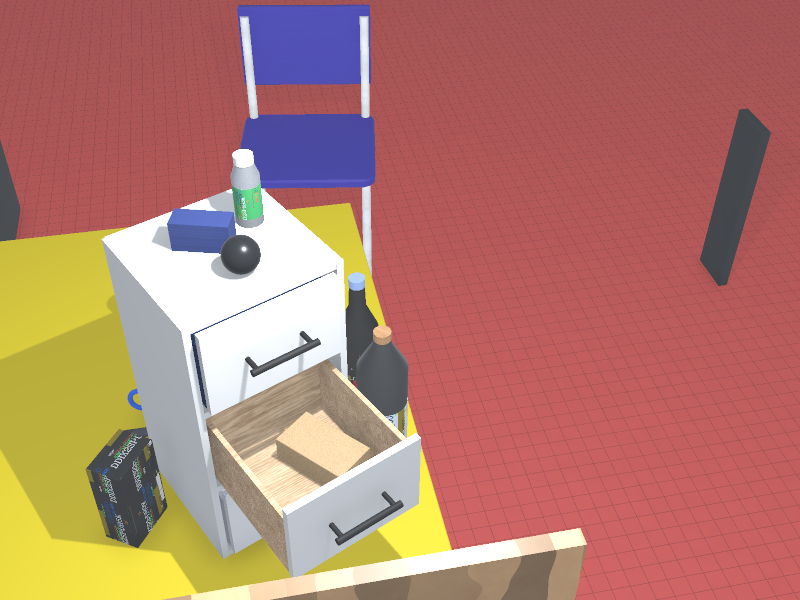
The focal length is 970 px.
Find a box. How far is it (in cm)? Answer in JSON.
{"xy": [127, 487], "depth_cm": 155.1}
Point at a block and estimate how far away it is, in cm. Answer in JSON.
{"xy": [200, 230], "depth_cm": 139.5}
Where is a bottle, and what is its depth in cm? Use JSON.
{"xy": [246, 190], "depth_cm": 142.4}
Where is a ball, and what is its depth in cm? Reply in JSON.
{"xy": [240, 254], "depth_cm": 134.4}
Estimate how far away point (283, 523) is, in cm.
132.2
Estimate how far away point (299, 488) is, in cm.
150.8
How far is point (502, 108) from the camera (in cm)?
430.0
